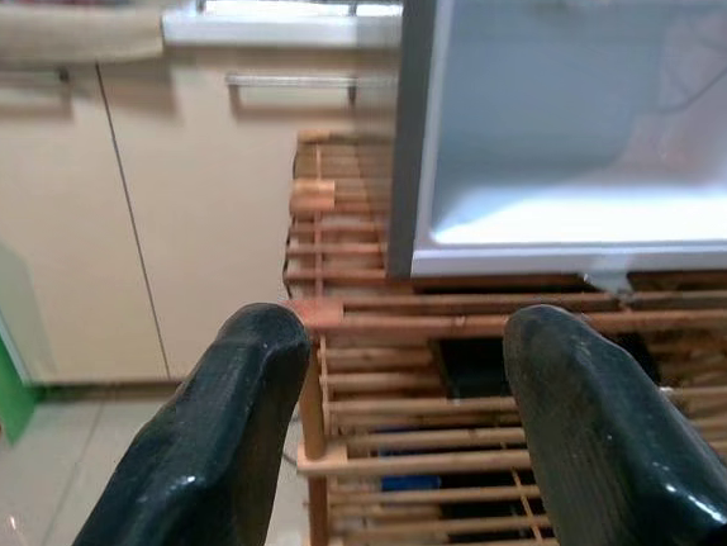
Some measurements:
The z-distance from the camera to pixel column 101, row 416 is 103.3 cm.
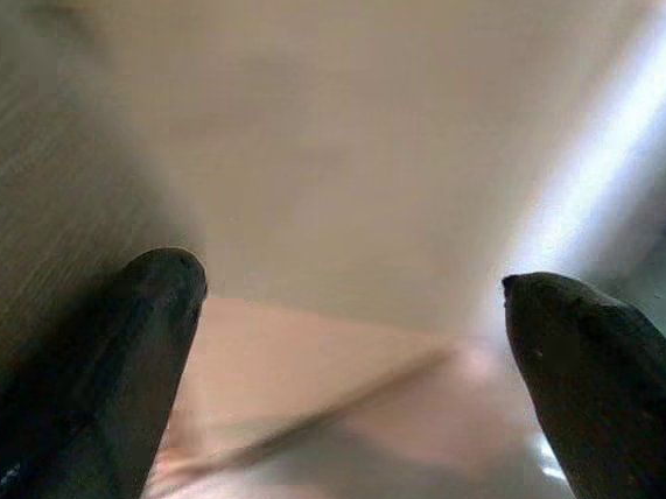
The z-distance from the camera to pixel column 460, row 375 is 88.7 cm.
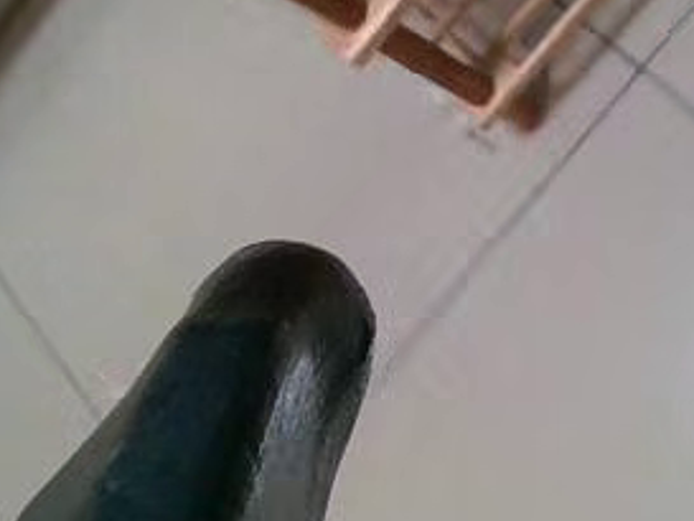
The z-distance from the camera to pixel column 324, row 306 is 9.2 cm.
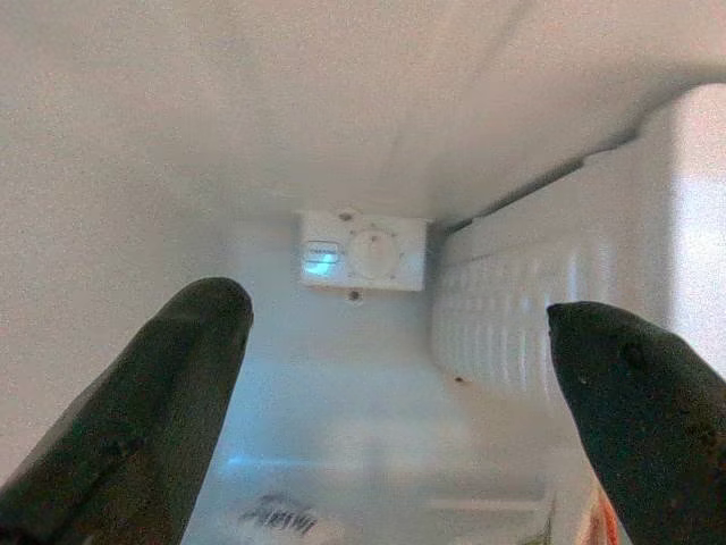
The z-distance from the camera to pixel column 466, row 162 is 19.4 cm.
